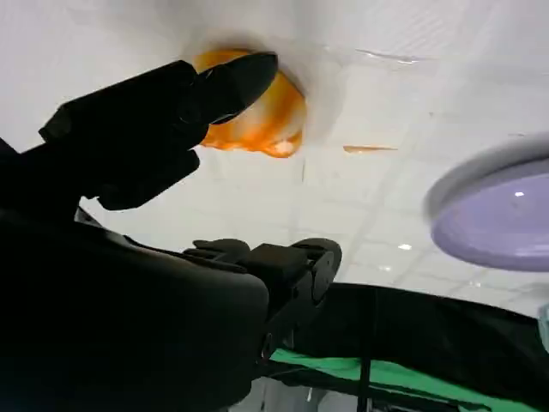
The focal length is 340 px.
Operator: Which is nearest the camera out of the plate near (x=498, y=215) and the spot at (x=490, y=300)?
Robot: the plate near (x=498, y=215)
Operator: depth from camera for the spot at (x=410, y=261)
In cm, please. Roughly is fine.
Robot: 45 cm
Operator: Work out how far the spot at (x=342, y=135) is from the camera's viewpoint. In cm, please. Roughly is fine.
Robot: 27 cm
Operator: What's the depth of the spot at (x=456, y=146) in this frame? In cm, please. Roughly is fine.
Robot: 26 cm
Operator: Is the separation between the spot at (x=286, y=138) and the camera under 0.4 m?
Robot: yes
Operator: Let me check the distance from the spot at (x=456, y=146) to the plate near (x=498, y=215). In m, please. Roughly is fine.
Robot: 0.12 m
